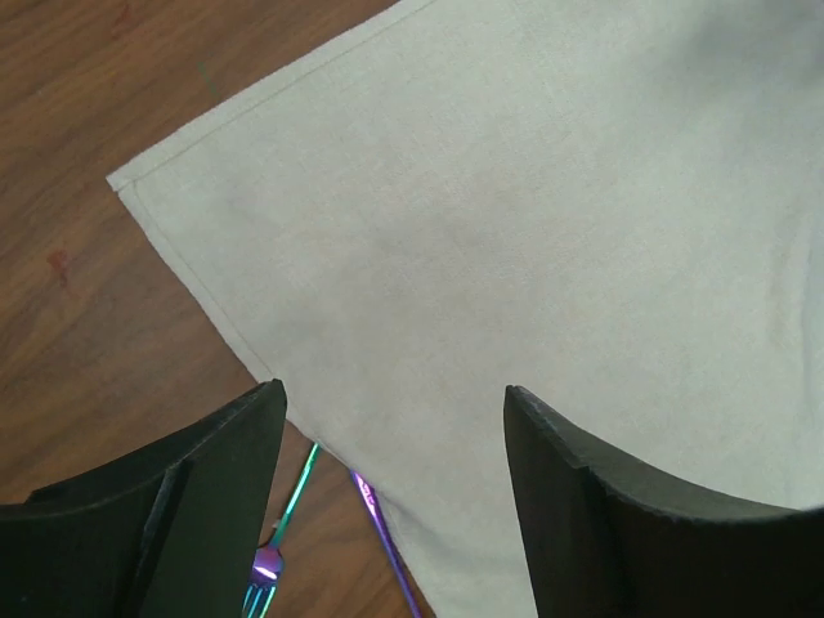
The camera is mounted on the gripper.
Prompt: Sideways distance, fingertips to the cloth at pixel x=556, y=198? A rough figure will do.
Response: right by 10 centimeters

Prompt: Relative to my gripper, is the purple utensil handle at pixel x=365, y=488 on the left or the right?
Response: left

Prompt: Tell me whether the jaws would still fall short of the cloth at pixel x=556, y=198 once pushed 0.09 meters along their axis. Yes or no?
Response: yes

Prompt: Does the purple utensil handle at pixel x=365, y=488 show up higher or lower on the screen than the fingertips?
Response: lower

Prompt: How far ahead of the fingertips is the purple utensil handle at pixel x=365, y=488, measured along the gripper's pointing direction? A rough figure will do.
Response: 5 centimeters

